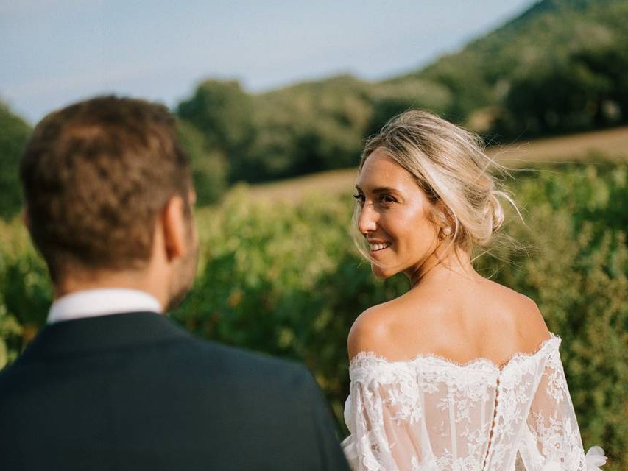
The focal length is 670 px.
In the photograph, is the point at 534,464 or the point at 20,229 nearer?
the point at 534,464

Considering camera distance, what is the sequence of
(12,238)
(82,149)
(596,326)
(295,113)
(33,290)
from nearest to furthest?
(82,149)
(596,326)
(33,290)
(12,238)
(295,113)

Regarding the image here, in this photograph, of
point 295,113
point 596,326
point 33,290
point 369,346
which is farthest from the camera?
point 295,113

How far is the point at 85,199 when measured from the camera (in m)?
1.20

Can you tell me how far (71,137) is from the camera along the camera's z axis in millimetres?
1214

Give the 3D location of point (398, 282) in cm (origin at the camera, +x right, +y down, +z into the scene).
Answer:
(64, 36, 512)

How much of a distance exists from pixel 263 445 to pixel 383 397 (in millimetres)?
956

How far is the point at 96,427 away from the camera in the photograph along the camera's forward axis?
113 centimetres

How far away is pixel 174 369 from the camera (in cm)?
119

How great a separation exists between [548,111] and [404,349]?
3242 centimetres

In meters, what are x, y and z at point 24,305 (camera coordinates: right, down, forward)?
(-2.93, 0.70, 6.82)

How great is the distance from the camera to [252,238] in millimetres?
7537

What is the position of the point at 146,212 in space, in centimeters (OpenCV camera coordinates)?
(-31, -4, 124)

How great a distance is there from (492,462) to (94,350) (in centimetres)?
155

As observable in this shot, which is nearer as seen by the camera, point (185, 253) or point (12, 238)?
point (185, 253)

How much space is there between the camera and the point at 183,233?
132 centimetres

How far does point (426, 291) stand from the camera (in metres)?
2.24

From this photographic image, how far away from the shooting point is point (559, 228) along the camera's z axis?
470cm

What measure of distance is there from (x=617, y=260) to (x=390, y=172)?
10.3ft

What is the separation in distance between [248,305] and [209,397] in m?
5.06

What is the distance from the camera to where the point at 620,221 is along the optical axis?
533 cm

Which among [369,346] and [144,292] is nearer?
[144,292]

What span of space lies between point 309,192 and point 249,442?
1114 centimetres
